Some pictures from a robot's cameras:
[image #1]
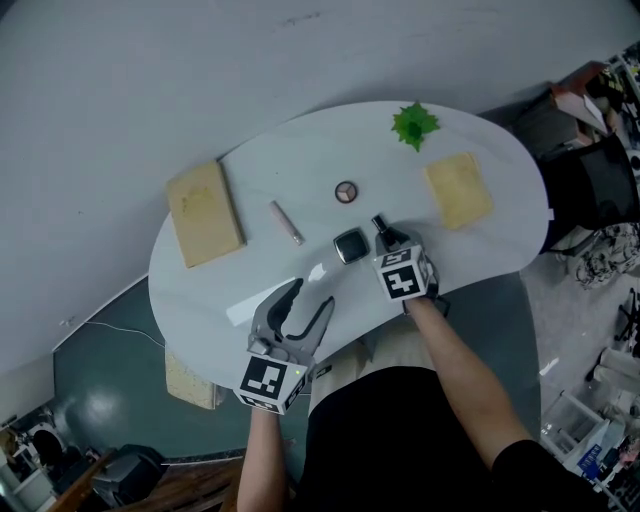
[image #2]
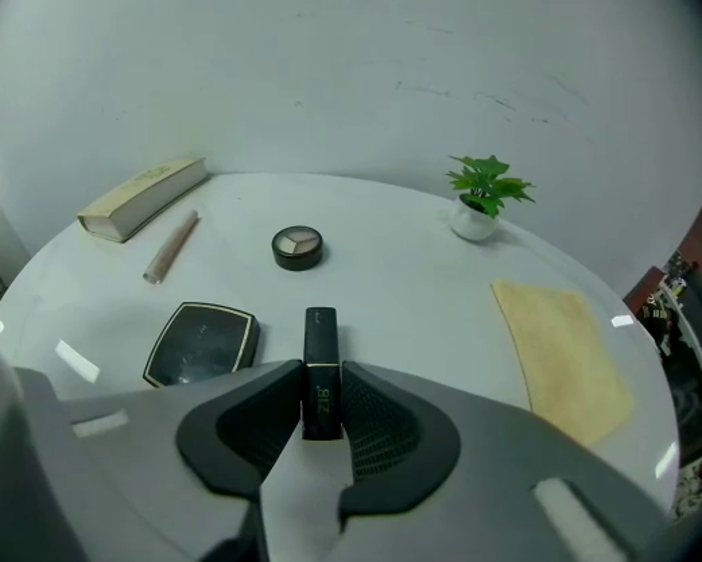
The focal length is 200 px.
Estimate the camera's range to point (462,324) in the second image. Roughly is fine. About 165 mm.
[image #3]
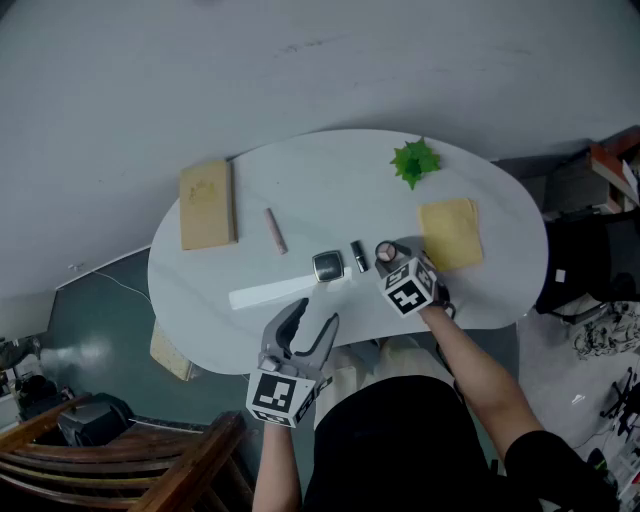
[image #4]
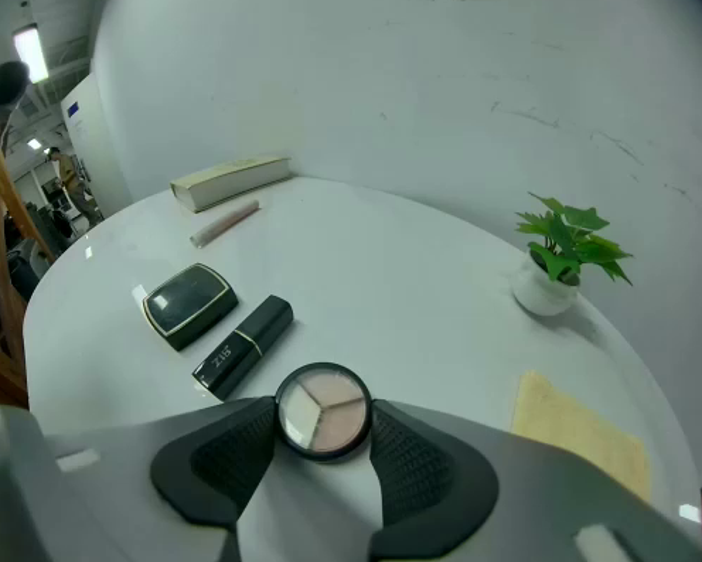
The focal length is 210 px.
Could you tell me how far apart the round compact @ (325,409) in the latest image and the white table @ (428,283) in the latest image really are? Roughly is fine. About 143 mm.
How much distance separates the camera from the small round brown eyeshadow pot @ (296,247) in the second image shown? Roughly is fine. About 181 mm.
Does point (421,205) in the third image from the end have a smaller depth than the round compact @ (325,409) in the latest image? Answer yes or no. No.
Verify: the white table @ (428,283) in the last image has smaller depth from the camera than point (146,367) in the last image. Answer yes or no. No.
